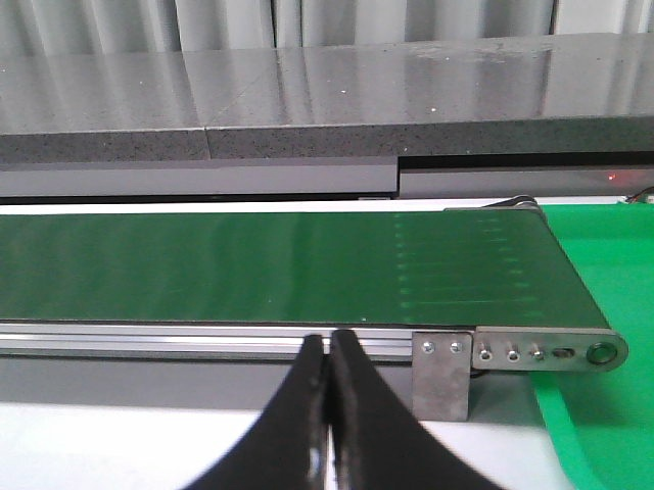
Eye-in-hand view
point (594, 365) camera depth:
280 millimeters
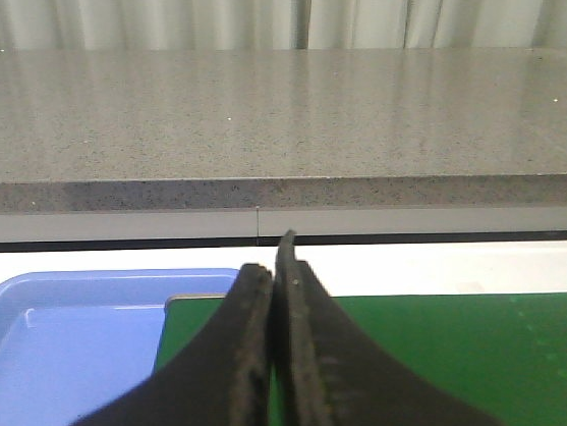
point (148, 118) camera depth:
727 millimeters
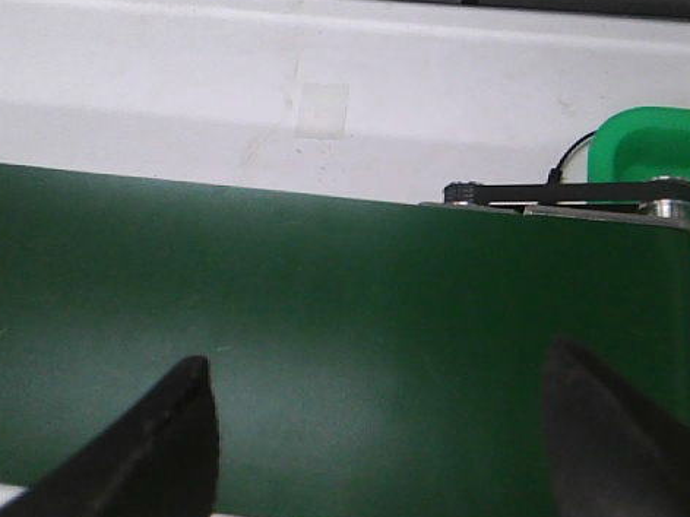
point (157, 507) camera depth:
87 millimeters
